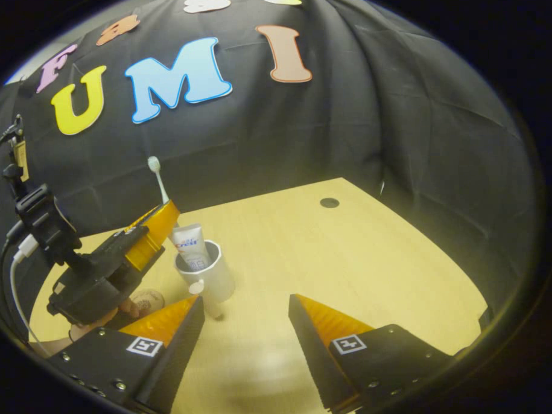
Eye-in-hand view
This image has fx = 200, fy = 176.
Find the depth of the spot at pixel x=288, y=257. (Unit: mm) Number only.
361
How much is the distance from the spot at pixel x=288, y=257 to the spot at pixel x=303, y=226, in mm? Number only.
114
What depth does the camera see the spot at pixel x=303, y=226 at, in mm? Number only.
450
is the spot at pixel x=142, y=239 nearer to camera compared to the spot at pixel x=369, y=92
yes
